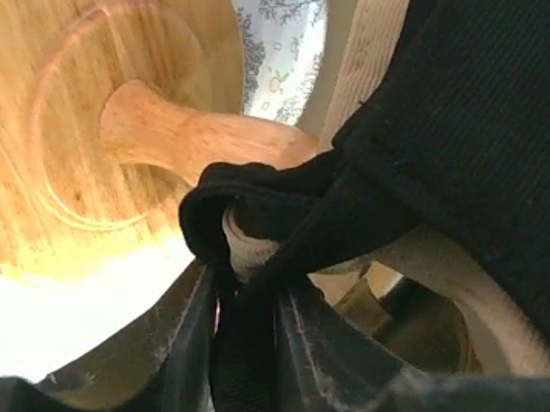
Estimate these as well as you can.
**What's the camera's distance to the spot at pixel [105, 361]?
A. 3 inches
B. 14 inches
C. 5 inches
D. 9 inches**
A

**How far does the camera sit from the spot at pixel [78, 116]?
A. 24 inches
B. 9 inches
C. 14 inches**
B

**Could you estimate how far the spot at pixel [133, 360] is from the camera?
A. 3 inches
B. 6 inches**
A

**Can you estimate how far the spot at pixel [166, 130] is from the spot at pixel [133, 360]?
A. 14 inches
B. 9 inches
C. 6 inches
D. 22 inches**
C

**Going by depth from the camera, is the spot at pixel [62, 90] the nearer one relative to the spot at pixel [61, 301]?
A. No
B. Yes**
B

